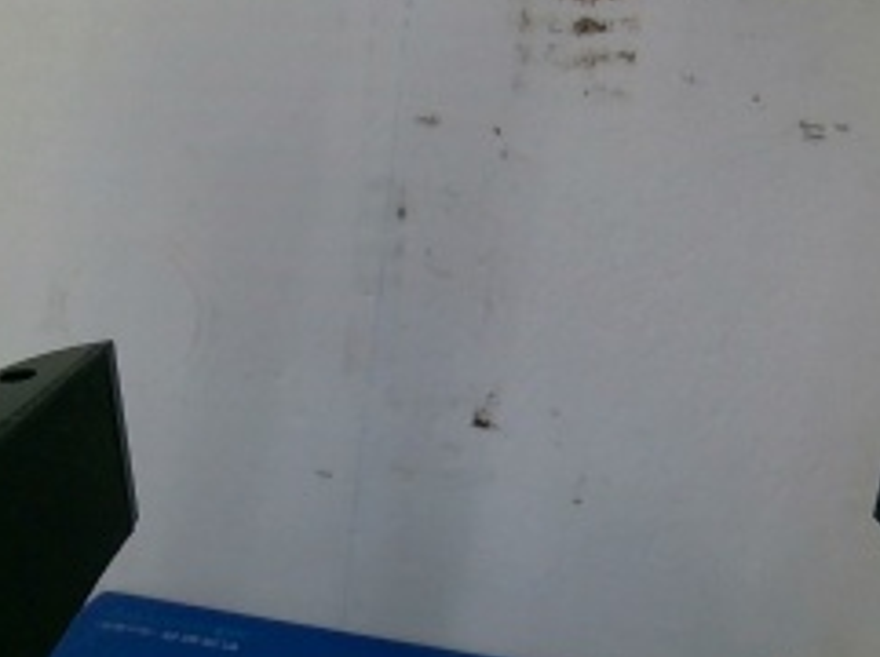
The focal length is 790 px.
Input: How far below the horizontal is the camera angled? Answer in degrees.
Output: 86
